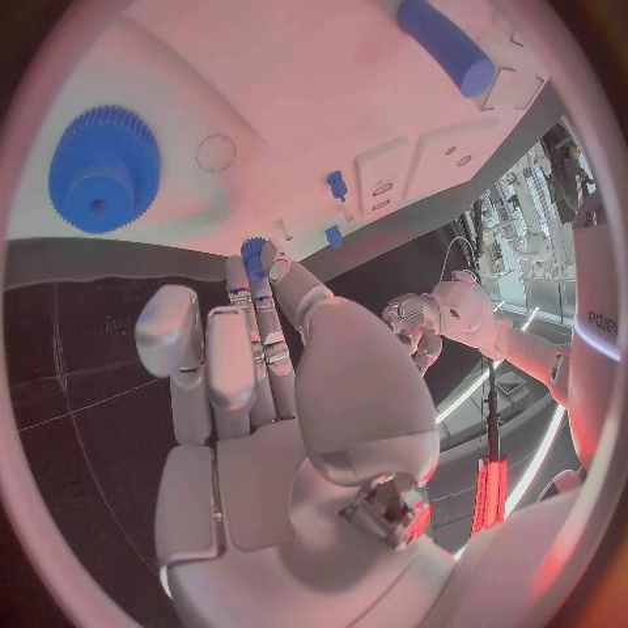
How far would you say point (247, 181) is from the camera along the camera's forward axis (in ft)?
0.352

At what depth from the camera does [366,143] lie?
0.109 m

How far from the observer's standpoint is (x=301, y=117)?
0.073 m

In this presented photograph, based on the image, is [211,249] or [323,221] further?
[323,221]

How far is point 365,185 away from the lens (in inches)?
5.99

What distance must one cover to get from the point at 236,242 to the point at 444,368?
1.474m

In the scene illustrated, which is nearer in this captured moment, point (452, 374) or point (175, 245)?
point (175, 245)

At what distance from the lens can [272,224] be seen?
176mm

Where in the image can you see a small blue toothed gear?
(251, 247)

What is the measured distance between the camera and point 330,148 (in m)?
0.106

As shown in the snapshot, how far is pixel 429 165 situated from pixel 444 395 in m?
1.489

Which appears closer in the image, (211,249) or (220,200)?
(220,200)

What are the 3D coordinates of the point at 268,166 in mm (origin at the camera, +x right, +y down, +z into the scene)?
(-27, -81, 103)

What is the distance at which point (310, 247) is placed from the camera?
0.295 m

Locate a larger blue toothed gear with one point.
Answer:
(104,169)

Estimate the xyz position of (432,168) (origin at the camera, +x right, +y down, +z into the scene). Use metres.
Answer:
(0.141, -0.133, 0.145)

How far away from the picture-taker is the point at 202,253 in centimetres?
16.2

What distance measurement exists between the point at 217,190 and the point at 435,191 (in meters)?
0.305

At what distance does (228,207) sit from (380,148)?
0.130 meters
